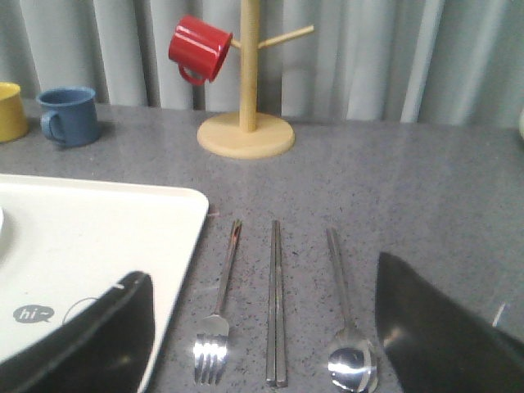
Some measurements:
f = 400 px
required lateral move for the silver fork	left
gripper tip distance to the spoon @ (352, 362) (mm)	217
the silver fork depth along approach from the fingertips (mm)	141
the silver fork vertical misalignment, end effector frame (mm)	down by 148
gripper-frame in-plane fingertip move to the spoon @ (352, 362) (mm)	right by 64, down by 155
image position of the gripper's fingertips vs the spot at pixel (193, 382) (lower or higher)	higher
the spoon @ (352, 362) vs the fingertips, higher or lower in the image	lower
